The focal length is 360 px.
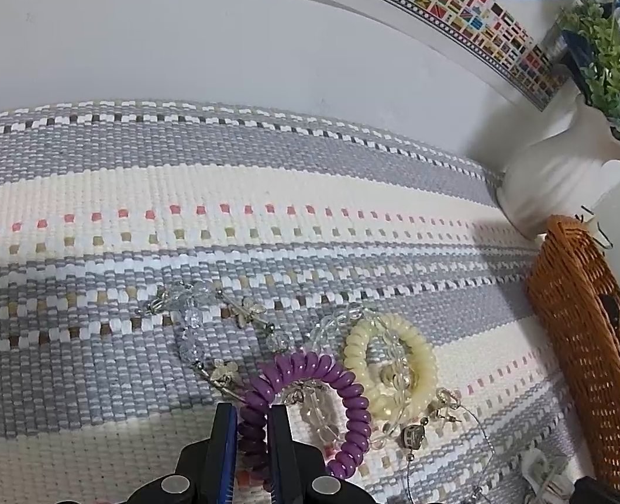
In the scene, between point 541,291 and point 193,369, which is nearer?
point 193,369

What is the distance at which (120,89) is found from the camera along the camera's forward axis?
18.8 cm

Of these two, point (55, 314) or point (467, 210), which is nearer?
point (55, 314)

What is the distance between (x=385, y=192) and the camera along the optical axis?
0.256m

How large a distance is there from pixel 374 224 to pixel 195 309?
0.131 meters

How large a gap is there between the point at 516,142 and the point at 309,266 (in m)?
0.378

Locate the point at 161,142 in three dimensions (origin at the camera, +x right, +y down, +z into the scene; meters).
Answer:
(-0.079, -0.063, 0.183)

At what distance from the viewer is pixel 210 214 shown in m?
0.173

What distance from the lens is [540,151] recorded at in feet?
1.073

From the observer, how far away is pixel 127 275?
0.445 feet

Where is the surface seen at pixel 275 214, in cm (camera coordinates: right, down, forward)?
(-1.8, -2.0, 19.3)

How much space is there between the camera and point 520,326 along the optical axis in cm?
25.1

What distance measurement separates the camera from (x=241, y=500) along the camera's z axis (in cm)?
10.2

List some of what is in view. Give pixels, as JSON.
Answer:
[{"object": "cream-yellow spiral coil bracelet", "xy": [414, 352]}, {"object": "purple spiral coil bracelet", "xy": [321, 380]}]

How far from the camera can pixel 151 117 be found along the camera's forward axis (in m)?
0.189

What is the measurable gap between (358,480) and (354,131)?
0.243 m

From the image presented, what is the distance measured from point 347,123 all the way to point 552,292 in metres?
0.216

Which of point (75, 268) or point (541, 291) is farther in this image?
point (541, 291)
